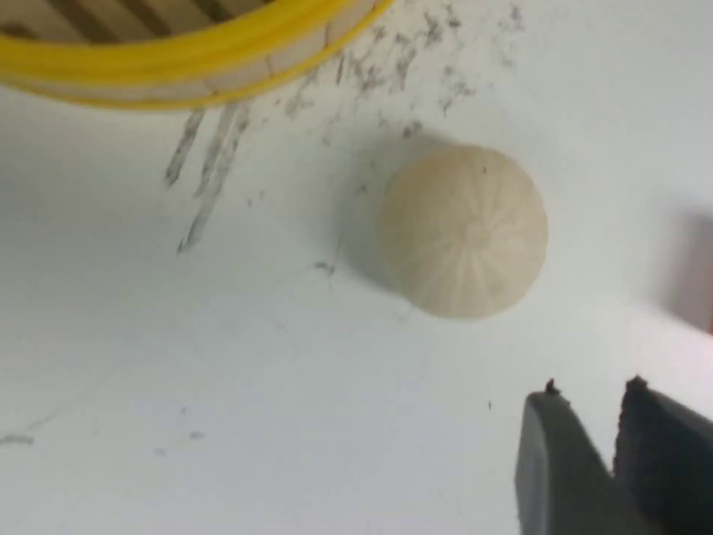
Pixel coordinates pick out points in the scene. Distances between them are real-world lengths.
straight-line distance the spot at pixel [463, 105] to the spot at pixel [497, 442]:
11.7 centimetres.
the spot at pixel [481, 288] depth from viewpoint:
19.8 centimetres.
viewer distance to the spot at pixel [640, 331]:
23.9 centimetres.
foreground pick, the spot at pixel [497, 442] vs the spot at pixel [293, 27]:
The spot at pixel [293, 27].
